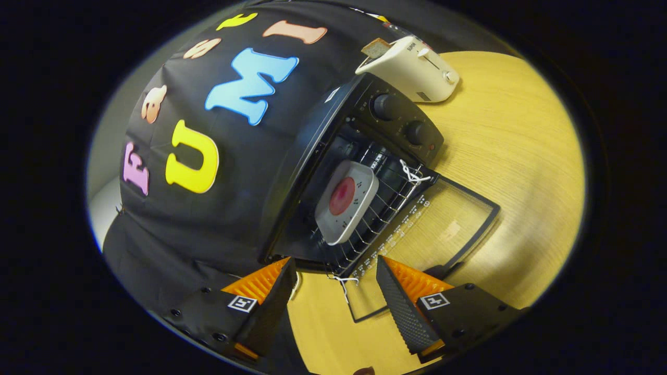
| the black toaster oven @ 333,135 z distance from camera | 176 millimeters |
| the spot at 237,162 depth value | 593 millimeters |
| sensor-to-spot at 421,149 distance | 216 millimeters |
